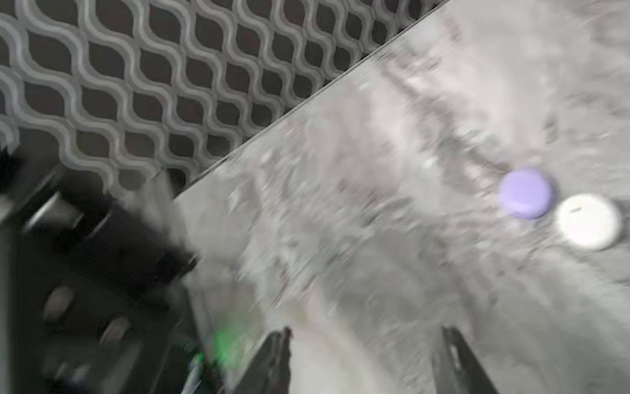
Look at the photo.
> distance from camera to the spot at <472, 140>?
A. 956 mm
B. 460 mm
B. 460 mm
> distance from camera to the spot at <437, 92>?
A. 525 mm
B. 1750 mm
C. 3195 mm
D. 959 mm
A. 525 mm
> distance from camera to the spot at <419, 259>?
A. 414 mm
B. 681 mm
A. 414 mm
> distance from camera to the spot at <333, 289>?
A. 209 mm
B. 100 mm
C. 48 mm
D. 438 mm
D. 438 mm
